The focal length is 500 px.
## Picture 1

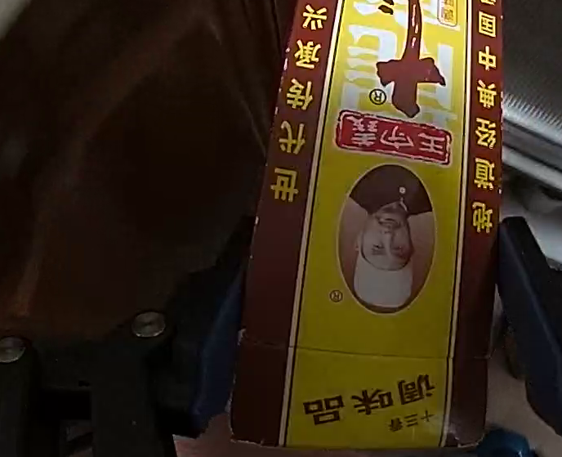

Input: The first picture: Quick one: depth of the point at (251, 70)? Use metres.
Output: 0.285 metres
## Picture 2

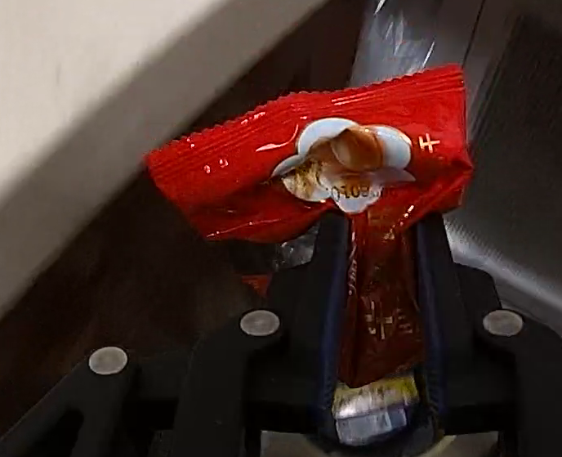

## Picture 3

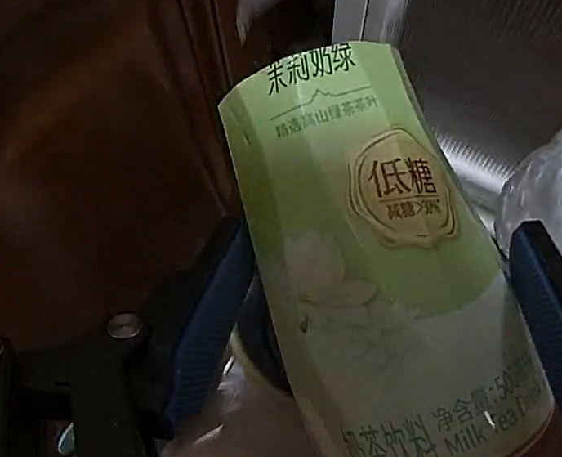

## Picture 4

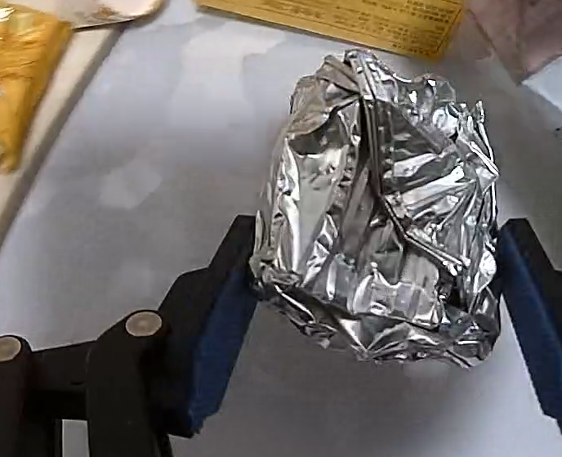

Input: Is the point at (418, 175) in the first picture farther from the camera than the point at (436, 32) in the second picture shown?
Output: no
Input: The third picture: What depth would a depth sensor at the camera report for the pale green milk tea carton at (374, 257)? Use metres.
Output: 0.101 metres
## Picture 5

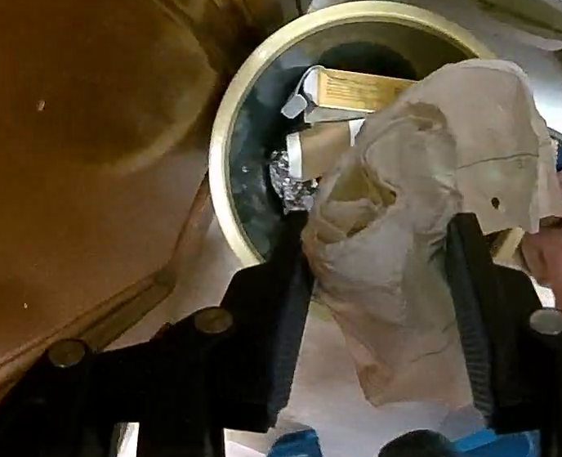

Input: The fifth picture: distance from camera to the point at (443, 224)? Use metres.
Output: 0.122 metres
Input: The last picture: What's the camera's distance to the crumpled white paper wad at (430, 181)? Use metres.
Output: 0.124 metres
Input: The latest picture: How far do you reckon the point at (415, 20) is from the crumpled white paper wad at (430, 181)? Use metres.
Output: 0.257 metres
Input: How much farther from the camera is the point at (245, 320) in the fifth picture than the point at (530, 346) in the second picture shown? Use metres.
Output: 0.020 metres
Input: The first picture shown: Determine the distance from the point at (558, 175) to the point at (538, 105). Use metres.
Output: 0.079 metres
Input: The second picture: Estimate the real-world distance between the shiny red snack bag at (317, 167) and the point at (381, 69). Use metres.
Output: 0.182 metres
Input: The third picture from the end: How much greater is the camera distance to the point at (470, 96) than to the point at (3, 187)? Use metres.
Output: 0.099 metres
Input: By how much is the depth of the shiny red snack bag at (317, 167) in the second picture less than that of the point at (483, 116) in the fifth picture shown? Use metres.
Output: 0.022 metres
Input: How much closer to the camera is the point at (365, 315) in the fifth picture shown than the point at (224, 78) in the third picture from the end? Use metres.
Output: 0.174 metres
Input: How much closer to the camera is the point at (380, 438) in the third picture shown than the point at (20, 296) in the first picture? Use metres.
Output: 0.097 metres
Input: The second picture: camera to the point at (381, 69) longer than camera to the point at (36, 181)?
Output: yes
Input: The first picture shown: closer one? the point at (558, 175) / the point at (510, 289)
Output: the point at (510, 289)
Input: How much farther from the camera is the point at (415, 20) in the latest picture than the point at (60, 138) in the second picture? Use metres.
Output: 0.204 metres
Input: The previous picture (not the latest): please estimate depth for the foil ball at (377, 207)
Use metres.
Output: 0.111 metres
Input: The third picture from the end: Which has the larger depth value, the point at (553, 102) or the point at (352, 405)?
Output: the point at (553, 102)
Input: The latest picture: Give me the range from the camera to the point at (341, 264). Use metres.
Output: 0.118 metres
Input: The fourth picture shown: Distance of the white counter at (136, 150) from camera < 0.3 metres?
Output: yes
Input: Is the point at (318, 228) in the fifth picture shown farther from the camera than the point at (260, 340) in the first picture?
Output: yes
